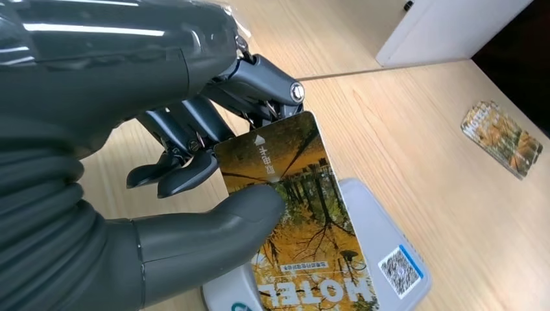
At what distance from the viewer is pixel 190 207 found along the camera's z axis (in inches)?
6.80

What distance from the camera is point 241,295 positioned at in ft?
0.431
